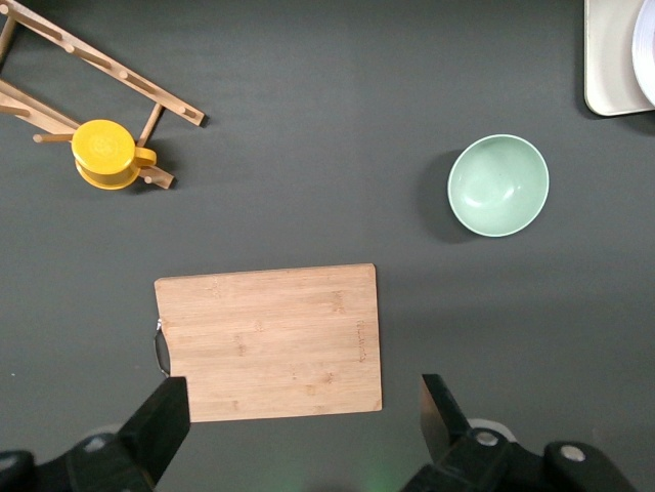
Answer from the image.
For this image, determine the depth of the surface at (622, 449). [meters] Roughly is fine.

~0.66 meters

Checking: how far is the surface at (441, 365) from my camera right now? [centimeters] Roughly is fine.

~63 centimeters

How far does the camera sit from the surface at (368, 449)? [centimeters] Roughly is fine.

~66 centimeters

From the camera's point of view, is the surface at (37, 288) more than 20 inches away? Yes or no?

yes

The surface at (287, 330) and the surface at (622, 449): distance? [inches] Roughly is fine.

~23 inches

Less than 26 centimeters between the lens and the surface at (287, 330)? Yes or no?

no

